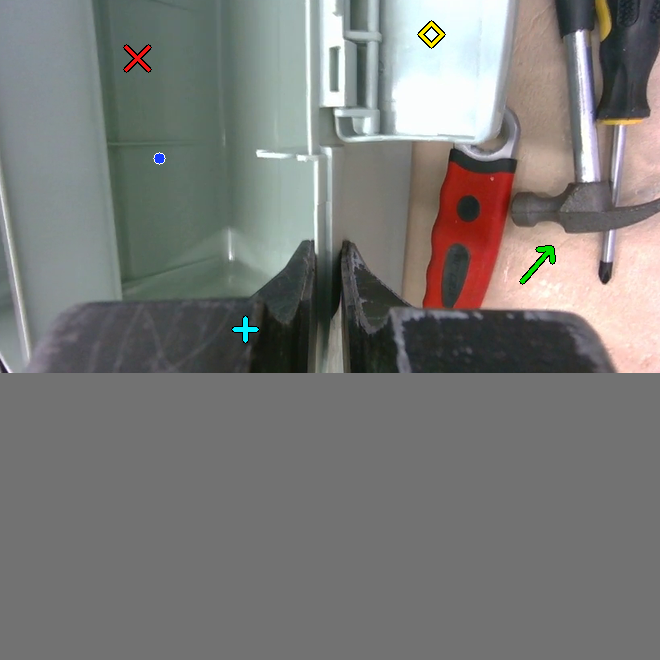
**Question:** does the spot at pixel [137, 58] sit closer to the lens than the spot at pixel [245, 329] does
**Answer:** No.

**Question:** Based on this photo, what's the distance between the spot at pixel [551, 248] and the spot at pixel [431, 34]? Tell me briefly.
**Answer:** Somewhere around 5.2in.

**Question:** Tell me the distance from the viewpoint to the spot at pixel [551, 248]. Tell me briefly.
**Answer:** Somewhere near 6.8in.

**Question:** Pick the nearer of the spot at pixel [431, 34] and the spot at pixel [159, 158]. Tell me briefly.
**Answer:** The spot at pixel [431, 34] is in front.

